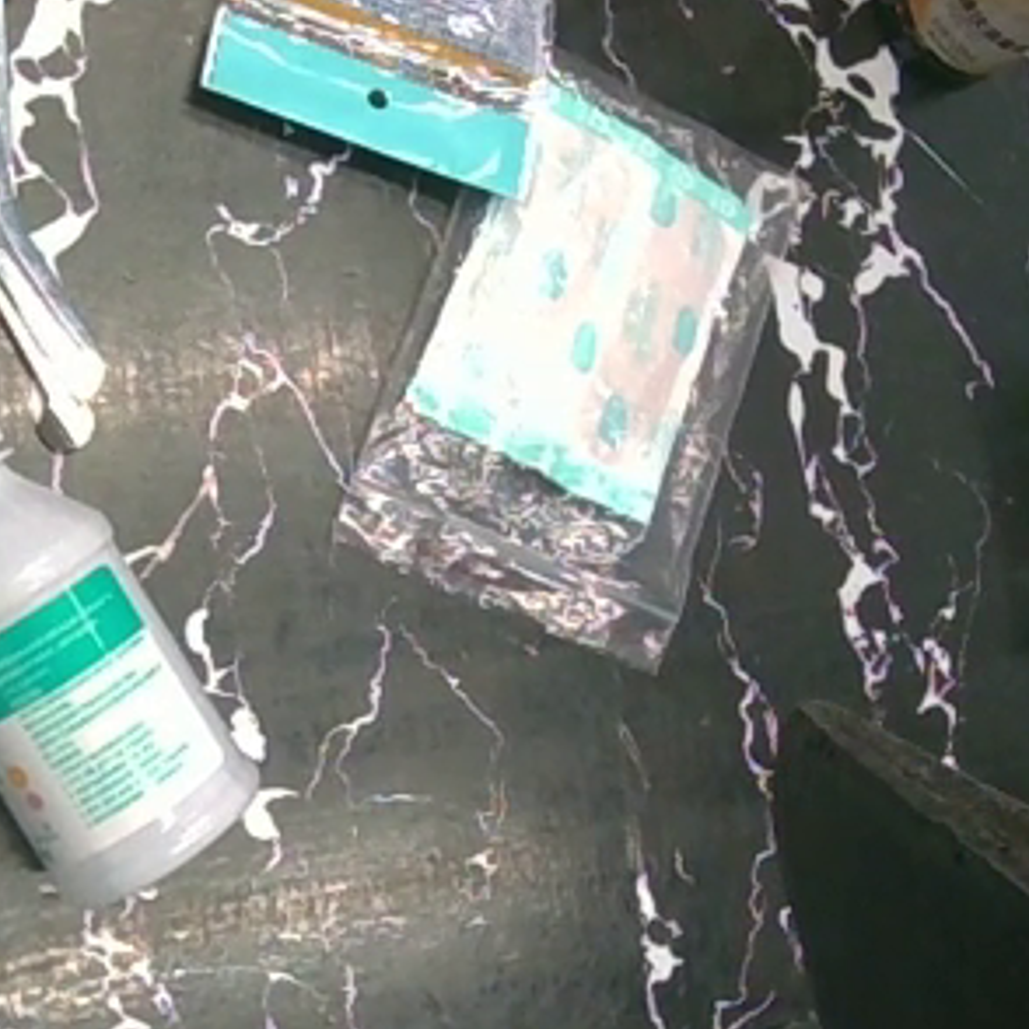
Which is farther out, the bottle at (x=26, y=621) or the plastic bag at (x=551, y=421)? the plastic bag
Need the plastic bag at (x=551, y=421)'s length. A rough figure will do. around 13 cm
